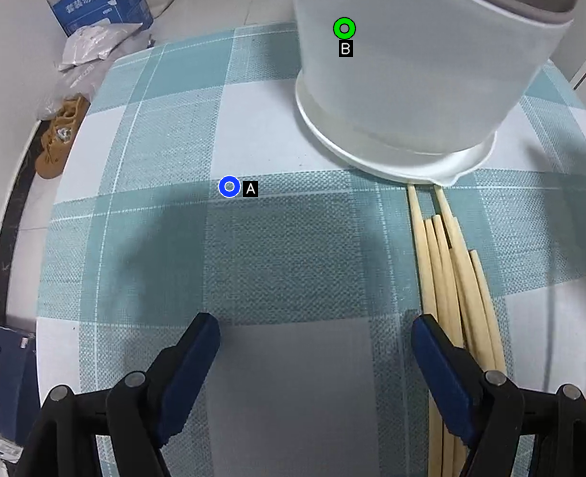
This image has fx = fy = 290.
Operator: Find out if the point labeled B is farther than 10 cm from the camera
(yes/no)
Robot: no
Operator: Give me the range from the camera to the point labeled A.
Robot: 14.2 cm
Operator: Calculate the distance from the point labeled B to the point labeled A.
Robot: 9.2 cm
